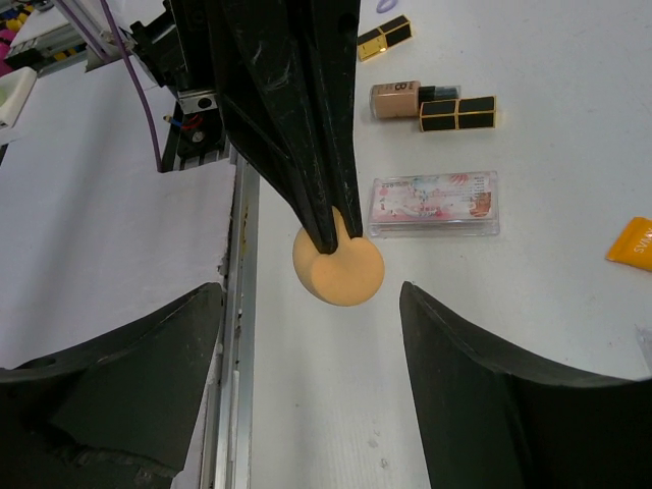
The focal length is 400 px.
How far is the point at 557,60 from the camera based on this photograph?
425mm

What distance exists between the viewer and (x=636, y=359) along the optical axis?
268 millimetres

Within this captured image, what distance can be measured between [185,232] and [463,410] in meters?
0.438

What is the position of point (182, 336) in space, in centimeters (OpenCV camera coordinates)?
(-4.1, 2.5, 11.3)

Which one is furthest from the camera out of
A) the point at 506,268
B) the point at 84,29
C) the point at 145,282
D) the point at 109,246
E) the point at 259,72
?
the point at 84,29

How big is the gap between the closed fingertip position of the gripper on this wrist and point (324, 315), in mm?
215

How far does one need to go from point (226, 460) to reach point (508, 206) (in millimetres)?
325

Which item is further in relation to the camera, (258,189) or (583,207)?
(258,189)

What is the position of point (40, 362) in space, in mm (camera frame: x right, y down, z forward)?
(-57, 22, 79)

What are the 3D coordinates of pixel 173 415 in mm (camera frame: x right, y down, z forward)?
(-41, 45, 107)

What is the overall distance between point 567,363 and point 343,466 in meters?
0.177

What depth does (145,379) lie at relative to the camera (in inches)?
3.57

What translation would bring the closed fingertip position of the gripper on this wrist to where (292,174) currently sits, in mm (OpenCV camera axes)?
(-7, -47, 10)

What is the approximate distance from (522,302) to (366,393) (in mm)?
142

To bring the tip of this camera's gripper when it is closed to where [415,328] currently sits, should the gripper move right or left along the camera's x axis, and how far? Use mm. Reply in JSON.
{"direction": "right", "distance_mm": 35}

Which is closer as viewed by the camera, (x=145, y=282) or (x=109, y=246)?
(x=145, y=282)

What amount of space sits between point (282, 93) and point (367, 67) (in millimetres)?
431

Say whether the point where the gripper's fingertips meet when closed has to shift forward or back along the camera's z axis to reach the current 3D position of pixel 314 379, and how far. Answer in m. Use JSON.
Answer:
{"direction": "forward", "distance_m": 0.183}

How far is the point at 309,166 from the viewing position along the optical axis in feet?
0.487

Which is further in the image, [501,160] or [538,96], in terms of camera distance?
[538,96]

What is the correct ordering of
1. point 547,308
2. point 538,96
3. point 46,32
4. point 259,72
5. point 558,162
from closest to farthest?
point 259,72 → point 547,308 → point 558,162 → point 538,96 → point 46,32

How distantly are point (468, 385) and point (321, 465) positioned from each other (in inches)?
10.11

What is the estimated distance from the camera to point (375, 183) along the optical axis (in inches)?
15.77

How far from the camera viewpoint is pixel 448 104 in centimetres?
41.0

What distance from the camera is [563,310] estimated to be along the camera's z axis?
298 mm

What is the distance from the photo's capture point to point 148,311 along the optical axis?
428mm

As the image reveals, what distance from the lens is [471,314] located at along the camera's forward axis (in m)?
0.319
